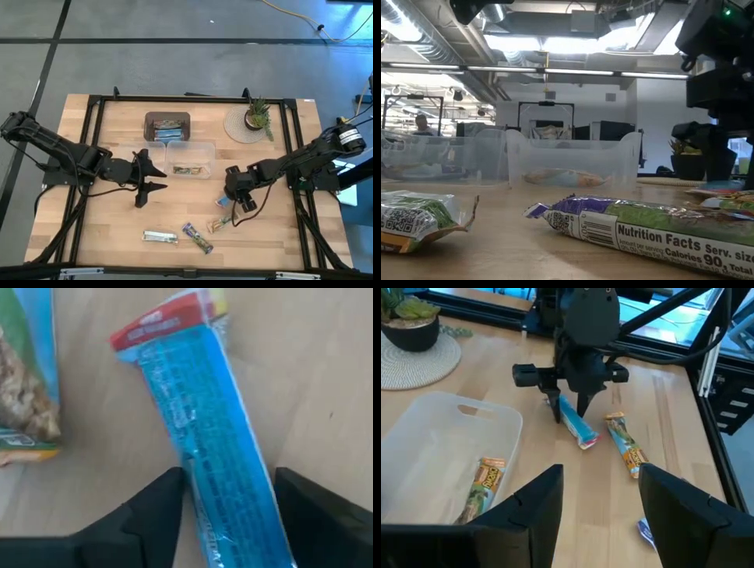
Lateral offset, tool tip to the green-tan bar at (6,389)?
Lining my fingers up with the green-tan bar at (6,389) takes a sideways move of 0.073 meters to the left.

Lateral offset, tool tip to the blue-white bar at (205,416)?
Lining my fingers up with the blue-white bar at (205,416) takes a sideways move of 0.010 meters to the left.

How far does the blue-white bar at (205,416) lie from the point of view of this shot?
The distance from the camera to the blue-white bar at (205,416) comes out to 0.082 meters.

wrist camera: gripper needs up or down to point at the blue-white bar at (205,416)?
Judging by the wrist camera, the tool tip reaches alignment with the blue-white bar at (205,416) by moving up.

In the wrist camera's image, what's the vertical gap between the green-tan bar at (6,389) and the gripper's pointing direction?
The TCP, moving up or down in the tool frame to center on the green-tan bar at (6,389), needs to go 0.041 meters up.

